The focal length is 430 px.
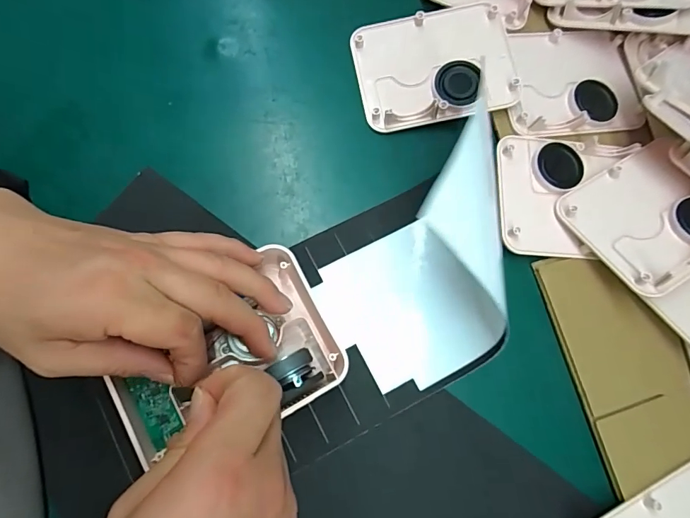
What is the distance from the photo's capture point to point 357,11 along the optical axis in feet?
1.186

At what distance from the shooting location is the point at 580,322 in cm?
32.4

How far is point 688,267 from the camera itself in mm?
300

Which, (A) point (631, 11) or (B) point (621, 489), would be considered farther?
(A) point (631, 11)

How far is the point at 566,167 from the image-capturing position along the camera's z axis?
1.120ft

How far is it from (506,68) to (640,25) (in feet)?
0.391

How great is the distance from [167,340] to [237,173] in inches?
6.45

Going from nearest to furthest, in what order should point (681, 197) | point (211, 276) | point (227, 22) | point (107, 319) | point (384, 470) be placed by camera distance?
point (107, 319)
point (211, 276)
point (384, 470)
point (681, 197)
point (227, 22)

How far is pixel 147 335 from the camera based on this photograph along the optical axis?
0.205m

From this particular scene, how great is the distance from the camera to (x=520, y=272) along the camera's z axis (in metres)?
0.328

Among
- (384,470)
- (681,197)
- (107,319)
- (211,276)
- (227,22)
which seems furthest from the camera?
(227,22)

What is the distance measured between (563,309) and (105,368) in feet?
1.003

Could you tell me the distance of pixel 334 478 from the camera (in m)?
0.288

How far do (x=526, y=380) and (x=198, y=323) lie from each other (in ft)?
0.761

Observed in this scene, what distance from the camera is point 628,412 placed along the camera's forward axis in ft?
1.013

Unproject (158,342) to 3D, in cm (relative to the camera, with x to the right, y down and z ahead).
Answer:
(-9.0, 4.0, 20.9)

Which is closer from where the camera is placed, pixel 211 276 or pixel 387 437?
pixel 211 276

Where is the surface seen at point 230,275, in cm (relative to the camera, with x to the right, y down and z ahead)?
(-6.4, 0.9, 24.2)

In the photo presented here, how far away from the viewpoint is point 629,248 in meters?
0.314

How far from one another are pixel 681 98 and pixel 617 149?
2.06 inches

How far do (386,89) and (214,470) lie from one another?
30.2cm

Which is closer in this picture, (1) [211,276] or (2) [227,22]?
(1) [211,276]

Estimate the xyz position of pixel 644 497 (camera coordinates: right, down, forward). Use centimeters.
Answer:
(20.3, 16.1, 29.2)
